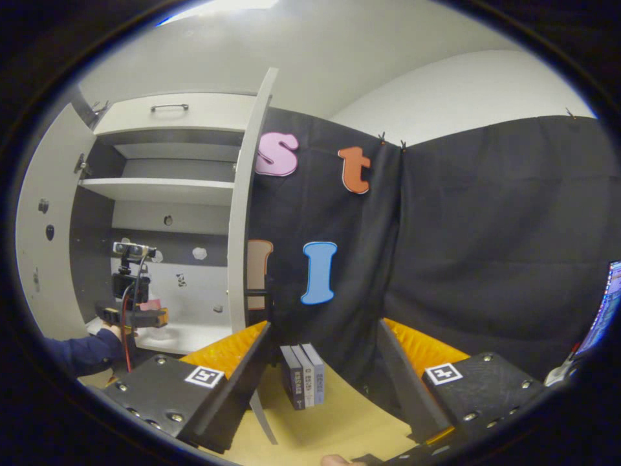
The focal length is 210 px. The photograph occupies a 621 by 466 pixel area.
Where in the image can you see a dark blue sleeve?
(79, 353)

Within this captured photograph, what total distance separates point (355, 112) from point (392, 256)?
1.660 meters

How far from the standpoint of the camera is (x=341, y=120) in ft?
6.095

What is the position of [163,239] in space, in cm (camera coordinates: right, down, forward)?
(-48.9, 2.0, 56.0)

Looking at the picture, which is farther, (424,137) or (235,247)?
(424,137)

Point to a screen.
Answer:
(610,298)

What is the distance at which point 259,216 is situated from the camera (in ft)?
2.350

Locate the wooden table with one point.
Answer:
(328, 427)

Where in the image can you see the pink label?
[152,303]

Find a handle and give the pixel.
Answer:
(171,107)

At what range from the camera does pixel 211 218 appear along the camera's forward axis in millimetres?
635

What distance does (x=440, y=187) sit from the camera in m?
0.778

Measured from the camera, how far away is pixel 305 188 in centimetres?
78.7

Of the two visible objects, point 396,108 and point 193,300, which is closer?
point 193,300

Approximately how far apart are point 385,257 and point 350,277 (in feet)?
0.678

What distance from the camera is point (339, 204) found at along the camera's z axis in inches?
33.32

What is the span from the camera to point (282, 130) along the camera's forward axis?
77.4 cm

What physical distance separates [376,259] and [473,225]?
1.493 feet

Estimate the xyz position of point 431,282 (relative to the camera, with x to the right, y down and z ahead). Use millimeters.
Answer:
(488, 228, 717)

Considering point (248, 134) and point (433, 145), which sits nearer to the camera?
point (248, 134)

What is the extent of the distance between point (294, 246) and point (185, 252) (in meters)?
0.396

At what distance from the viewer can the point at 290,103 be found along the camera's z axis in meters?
1.836
